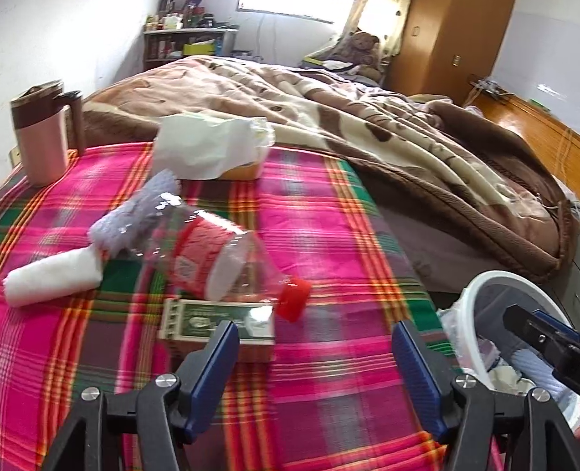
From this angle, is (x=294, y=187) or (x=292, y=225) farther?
(x=294, y=187)

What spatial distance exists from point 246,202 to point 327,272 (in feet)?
0.399

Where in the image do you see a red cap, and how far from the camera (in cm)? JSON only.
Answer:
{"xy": [293, 298], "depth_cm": 17.7}

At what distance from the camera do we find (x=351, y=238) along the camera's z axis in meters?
0.288

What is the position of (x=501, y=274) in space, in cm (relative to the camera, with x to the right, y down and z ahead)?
(27.3, 4.8, 28.7)

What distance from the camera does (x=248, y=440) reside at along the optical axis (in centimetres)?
13.4

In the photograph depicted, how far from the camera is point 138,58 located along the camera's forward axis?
5.564 ft

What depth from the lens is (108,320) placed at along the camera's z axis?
6.85 inches

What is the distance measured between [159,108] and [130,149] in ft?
1.024

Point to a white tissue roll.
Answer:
[51, 277]

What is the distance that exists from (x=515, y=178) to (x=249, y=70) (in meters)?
1.259

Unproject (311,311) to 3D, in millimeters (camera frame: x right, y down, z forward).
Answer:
(16, 60, 215)

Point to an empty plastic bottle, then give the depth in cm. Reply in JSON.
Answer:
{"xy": [209, 252], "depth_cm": 17.2}

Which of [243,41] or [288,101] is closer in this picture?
[288,101]

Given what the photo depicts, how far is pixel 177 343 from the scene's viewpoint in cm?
15.1

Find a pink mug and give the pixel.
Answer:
[42,139]

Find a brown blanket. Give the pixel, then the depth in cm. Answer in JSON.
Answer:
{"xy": [363, 120], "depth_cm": 70.9}

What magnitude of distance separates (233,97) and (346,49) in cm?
187.4

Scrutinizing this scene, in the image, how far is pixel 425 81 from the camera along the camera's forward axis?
1.628 metres

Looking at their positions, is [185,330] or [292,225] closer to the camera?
[185,330]

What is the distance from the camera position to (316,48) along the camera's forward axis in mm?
2171

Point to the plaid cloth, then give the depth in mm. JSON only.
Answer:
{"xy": [319, 229], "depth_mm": 290}

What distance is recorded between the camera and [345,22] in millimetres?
1897
